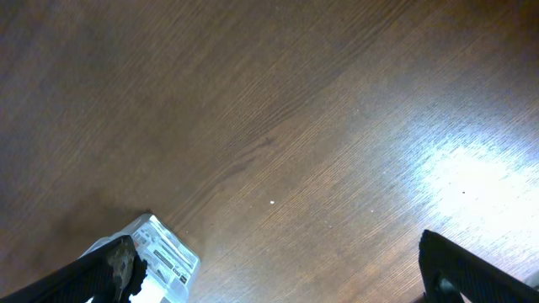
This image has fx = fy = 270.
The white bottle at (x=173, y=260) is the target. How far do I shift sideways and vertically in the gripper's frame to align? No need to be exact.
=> The gripper should go 13 centimeters left and 21 centimeters down.
